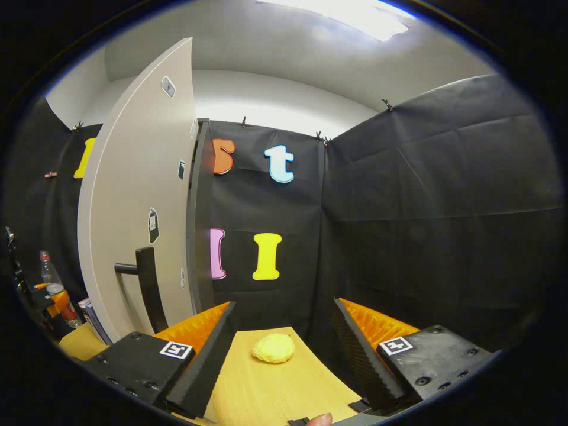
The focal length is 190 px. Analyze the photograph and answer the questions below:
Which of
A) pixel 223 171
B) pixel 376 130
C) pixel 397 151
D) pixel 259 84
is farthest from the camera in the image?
pixel 259 84

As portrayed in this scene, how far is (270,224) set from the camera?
99.7cm

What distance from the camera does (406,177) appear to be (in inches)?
23.59

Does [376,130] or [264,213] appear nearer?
[376,130]

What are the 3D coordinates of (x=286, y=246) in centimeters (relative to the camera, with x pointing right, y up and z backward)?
(1.5, -20.8, -101.9)

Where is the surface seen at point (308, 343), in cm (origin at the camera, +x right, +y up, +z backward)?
(16.8, -99.2, -98.1)

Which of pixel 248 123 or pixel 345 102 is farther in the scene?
pixel 345 102

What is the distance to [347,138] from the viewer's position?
94.9 centimetres

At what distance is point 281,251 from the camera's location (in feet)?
3.30

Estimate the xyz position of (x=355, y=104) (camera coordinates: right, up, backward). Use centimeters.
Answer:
(76.4, 132.5, -161.5)

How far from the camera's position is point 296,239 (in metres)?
1.04

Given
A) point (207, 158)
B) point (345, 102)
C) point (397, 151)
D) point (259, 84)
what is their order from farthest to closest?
1. point (345, 102)
2. point (259, 84)
3. point (397, 151)
4. point (207, 158)

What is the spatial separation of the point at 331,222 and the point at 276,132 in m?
0.71

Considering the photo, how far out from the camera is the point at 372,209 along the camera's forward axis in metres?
0.76

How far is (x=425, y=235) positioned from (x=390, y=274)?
0.736ft

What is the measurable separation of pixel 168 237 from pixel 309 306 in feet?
3.40

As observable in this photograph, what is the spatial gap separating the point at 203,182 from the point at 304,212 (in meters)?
0.70

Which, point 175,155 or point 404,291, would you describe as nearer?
point 175,155

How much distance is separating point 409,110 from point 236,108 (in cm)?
106.8

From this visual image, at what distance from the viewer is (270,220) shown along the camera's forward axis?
1001mm

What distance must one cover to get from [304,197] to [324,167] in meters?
0.27

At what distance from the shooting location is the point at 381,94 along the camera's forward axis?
1.42 meters

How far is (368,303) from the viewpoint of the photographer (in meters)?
0.68
